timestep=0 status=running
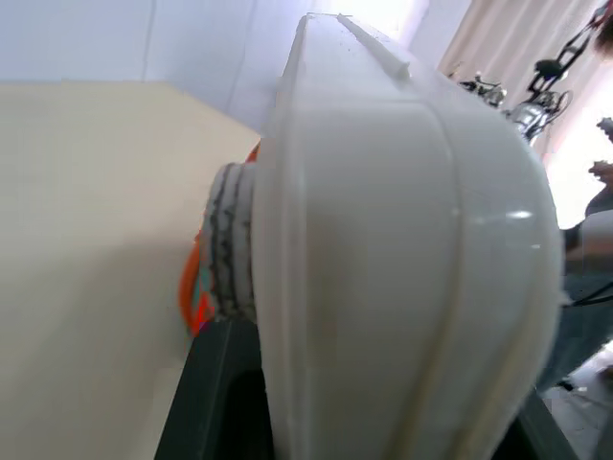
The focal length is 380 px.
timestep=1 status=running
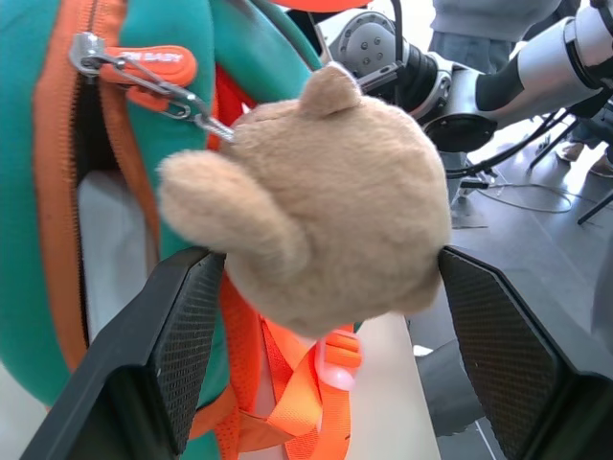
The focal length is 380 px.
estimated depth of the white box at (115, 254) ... 111mm
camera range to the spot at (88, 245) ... 110mm
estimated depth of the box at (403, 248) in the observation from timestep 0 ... 62mm
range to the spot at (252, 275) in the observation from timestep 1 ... 99mm
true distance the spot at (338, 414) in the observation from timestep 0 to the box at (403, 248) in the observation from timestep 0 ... 31mm
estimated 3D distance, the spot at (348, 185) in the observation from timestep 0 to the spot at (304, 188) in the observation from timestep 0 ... 7mm
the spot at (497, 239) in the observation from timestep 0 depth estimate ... 62mm
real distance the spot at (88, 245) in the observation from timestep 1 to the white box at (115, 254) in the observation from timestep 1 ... 8mm
